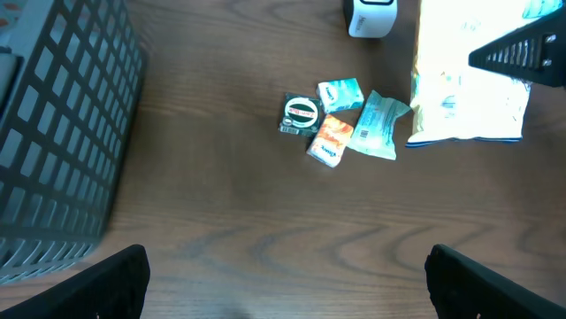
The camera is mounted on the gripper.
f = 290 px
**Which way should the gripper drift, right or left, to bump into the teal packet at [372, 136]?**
right

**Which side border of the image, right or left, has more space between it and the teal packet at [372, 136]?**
left

